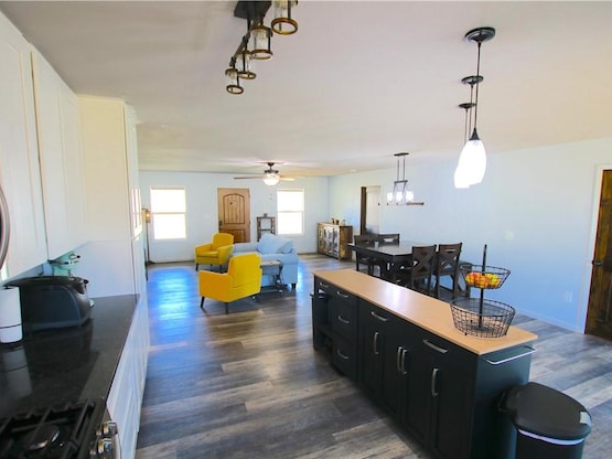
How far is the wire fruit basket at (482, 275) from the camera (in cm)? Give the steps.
Edges: (459, 271), (509, 275)
True size ≈ 28.1 cm
Size in pixels = √((509 − 459)² + (275 − 271)²) = 50 px
Focal length ≈ 330 px
Distance = focal length × true size ÷ size in pixels = 330 × 28.1 ÷ 50 = 185.5 cm
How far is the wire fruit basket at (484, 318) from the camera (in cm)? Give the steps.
Edges: (450, 307), (515, 314)
True size ≈ 37.6 cm
Size in pixels = √((515 − 450)² + (314 − 307)²) = 65 px
Distance = focal length × true size ÷ size in pixels = 330 × 37.6 ÷ 65 = 190.9 cm
